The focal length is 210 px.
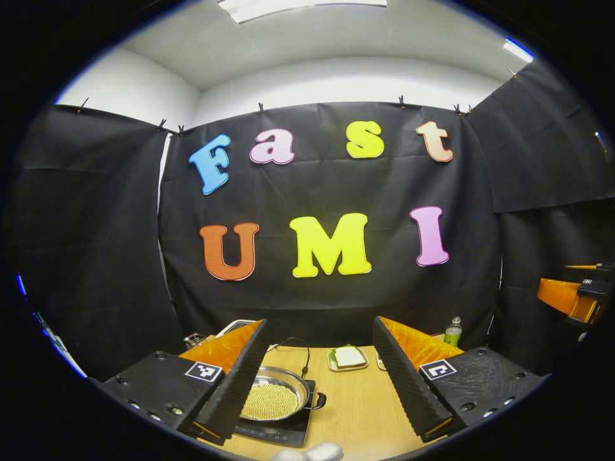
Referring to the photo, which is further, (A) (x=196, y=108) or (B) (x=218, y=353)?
(A) (x=196, y=108)

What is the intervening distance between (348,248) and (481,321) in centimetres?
80.8

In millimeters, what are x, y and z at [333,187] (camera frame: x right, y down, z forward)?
(106, -205, 832)

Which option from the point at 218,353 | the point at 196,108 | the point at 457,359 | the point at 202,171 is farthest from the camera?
the point at 196,108

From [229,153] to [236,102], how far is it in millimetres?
481

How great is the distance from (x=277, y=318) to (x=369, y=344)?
0.432m

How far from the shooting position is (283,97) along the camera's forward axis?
93.0 centimetres

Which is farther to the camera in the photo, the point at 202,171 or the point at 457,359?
the point at 202,171

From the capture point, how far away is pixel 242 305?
32.23 inches

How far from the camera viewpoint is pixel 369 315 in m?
0.755

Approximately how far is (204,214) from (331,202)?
23.27 inches

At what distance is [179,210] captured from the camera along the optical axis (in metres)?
0.885

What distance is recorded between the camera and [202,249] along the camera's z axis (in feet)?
2.849

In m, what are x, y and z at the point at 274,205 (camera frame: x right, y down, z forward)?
(-0.141, -0.118, 0.854)

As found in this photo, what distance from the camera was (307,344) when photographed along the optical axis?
77.5 centimetres

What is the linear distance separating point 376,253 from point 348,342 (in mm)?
466

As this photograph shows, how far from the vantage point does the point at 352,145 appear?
0.839 metres

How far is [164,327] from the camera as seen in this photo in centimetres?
69.8

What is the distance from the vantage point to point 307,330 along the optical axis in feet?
2.569

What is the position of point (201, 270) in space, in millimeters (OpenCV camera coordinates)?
(-497, 207, 847)

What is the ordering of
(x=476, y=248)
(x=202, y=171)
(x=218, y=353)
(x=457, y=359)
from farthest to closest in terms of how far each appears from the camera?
(x=202, y=171) → (x=476, y=248) → (x=218, y=353) → (x=457, y=359)

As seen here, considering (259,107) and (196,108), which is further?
(196,108)

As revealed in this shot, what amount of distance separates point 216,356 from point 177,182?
111.0cm
